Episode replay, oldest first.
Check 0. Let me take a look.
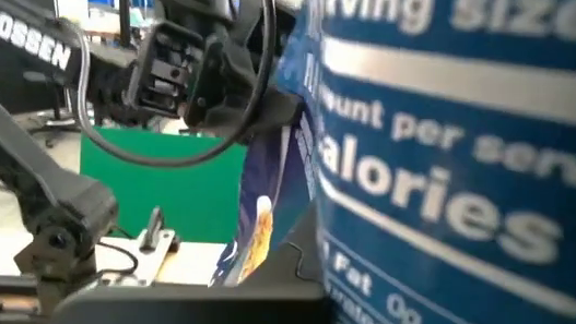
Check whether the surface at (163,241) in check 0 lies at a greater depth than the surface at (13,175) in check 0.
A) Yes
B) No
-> A
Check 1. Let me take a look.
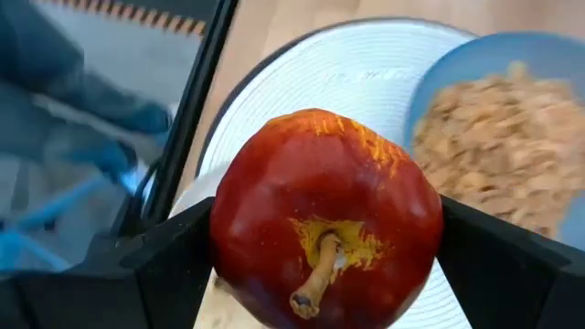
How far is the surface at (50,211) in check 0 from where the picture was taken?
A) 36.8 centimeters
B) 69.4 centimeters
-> A
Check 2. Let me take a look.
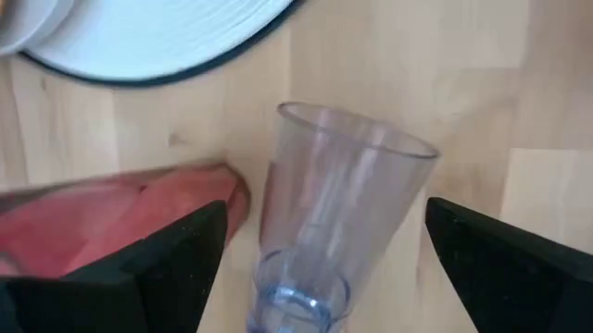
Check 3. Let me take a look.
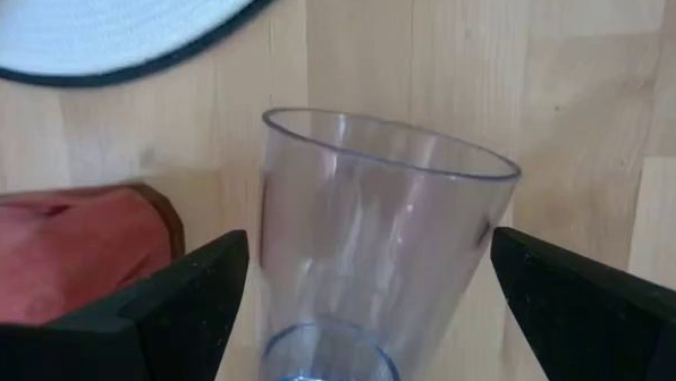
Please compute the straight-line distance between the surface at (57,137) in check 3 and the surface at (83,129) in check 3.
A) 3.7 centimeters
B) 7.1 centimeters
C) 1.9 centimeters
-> C
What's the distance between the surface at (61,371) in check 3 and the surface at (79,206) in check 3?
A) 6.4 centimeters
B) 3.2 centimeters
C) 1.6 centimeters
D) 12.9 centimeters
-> D
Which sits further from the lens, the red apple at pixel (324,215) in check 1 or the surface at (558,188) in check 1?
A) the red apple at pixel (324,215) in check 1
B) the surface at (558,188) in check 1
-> B
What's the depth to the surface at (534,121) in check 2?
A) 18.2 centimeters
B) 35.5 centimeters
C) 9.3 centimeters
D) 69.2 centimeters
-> A
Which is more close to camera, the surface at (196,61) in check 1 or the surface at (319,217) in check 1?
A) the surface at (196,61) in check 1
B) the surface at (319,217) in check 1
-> B
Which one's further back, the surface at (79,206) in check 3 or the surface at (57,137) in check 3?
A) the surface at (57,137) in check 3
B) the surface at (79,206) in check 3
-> A
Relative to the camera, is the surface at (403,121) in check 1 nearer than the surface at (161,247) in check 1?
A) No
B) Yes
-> A
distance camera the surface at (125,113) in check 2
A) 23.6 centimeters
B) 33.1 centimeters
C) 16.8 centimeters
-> A
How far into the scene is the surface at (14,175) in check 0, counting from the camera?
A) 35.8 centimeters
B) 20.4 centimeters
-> A
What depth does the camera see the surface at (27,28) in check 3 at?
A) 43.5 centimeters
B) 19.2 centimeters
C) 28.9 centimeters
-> B
